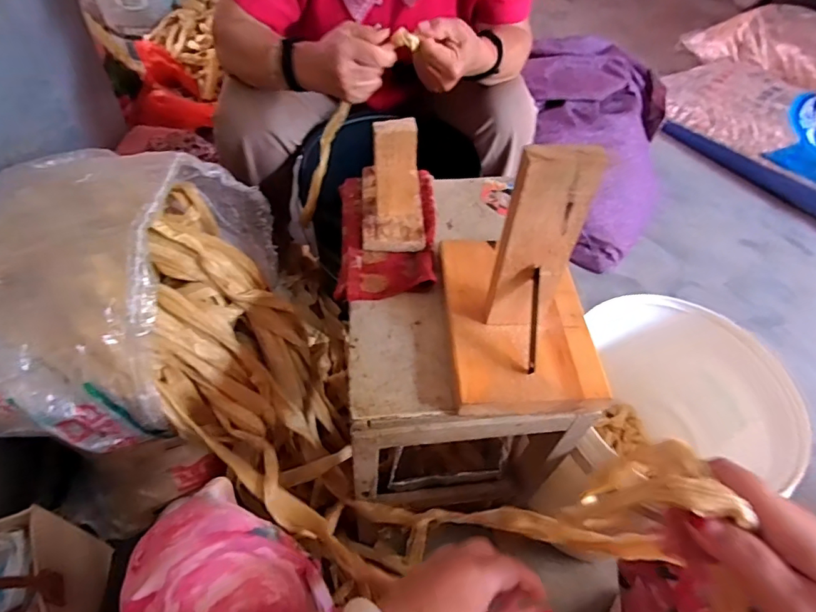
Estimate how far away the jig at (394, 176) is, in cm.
56.6
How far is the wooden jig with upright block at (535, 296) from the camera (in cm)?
43.5
